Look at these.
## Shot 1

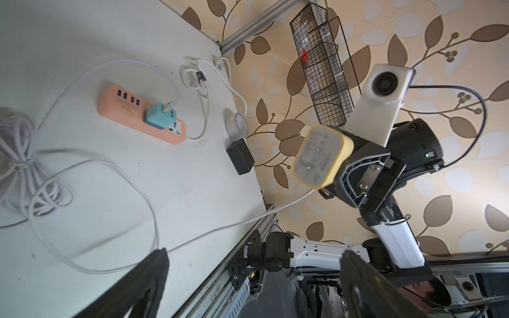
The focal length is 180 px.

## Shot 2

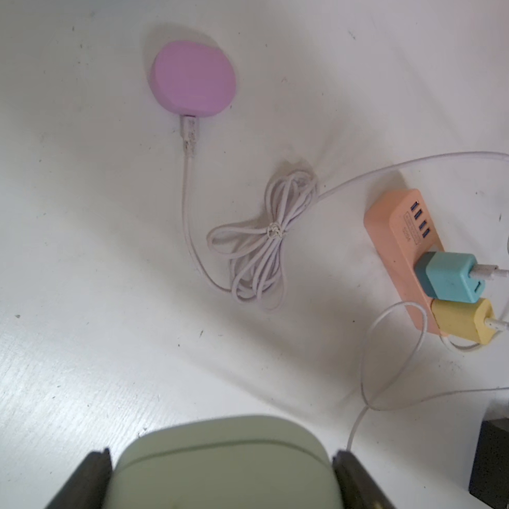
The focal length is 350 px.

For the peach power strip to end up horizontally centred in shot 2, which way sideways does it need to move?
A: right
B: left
B
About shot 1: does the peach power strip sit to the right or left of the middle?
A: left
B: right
A
